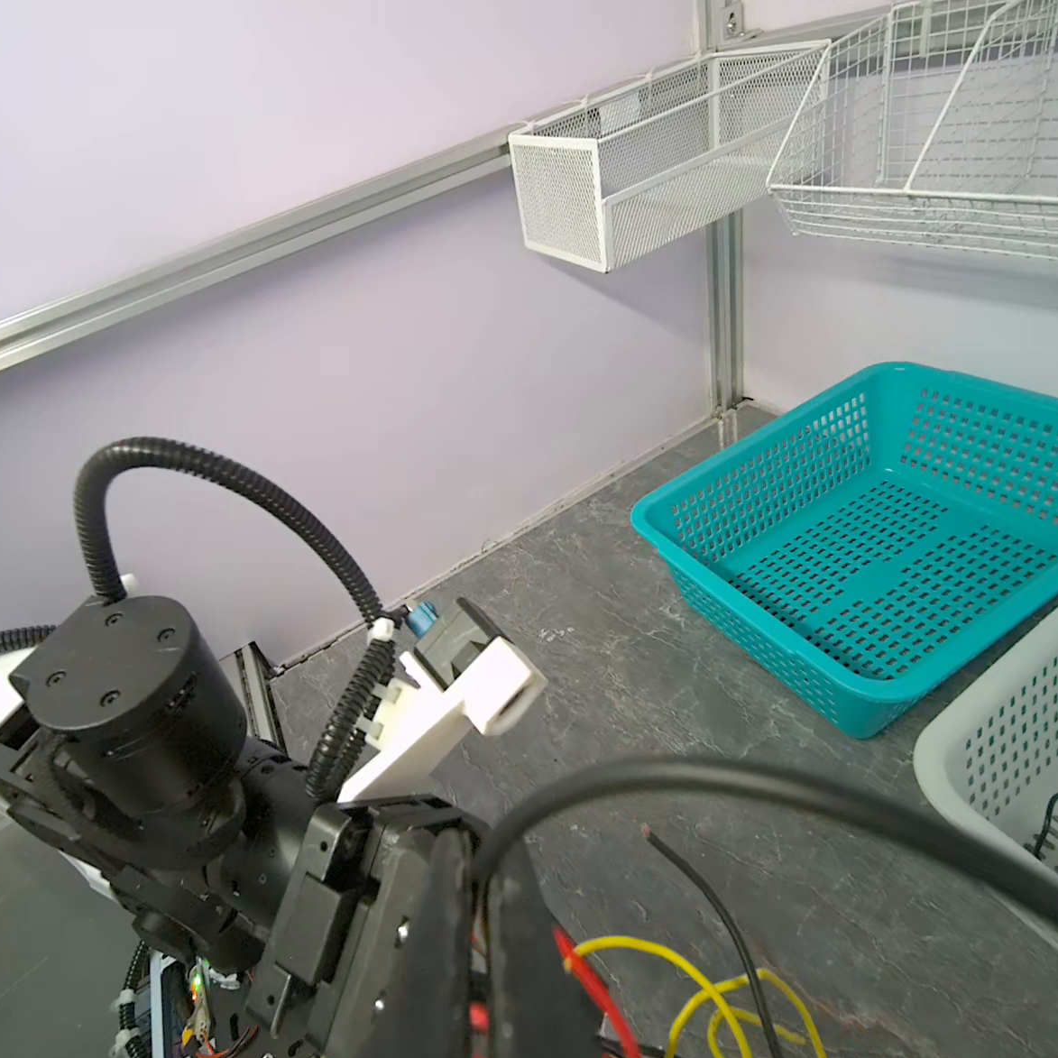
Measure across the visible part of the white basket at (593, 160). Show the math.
True size: about 28.8 cm
Edge pixels: (521, 216), (799, 103)
Size in the image = sqrt((799 - 521)^2 + (216 - 103)^2) = 300 px
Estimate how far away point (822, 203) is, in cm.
48.4
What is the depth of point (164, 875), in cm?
25.5
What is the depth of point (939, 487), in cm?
61.3
